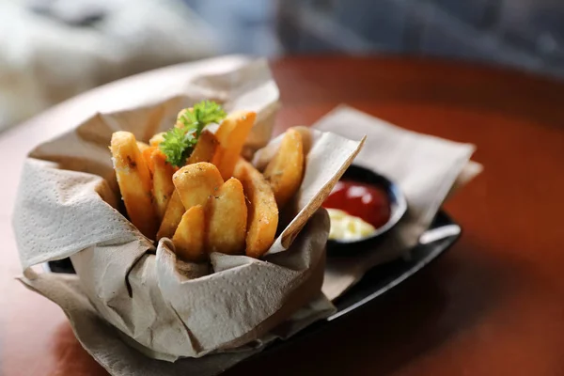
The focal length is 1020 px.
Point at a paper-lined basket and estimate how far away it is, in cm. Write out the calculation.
Position in the image: (149, 273)
Endpoints: (14, 227), (327, 233)
Apparent size = sqrt((327 - 14)^2 + (233 - 227)^2) = 313 px
Actual size: about 15.0 cm
Distance from the camera = focal length * actual size / apparent size = 1020 * 15.0 / 313 = 48.9 cm
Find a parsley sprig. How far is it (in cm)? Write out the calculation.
Position in the image: (189, 131)
Endpoints: (166, 161), (214, 102)
Apparent size = sqrt((214 - 166)^2 + (161 - 102)^2) = 76 px
Actual size: about 3.8 cm
Distance from the camera = focal length * actual size / apparent size = 1020 * 3.8 / 76 = 51.0 cm
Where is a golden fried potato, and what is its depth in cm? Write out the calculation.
Position in the image: (133, 182)
Endpoints: (119, 132), (149, 238)
Apparent size = sqrt((149 - 119)^2 + (238 - 132)^2) = 110 px
Actual size: about 5.4 cm
Distance from the camera = focal length * actual size / apparent size = 1020 * 5.4 / 110 = 50.1 cm
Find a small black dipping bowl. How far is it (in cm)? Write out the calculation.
Position in the image: (383, 229)
Endpoints: (351, 255), (384, 177)
Apparent size = sqrt((384 - 351)^2 + (255 - 177)^2) = 85 px
Actual size: about 4.9 cm
Distance from the camera = focal length * actual size / apparent size = 1020 * 4.9 / 85 = 58.8 cm
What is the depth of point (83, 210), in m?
0.493
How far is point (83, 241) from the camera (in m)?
0.485
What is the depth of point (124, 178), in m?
0.495
